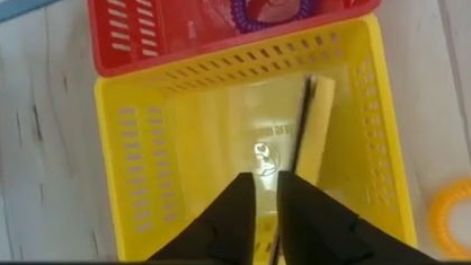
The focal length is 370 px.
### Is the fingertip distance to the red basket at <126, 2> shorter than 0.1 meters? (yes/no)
no

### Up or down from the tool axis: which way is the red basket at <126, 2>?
up

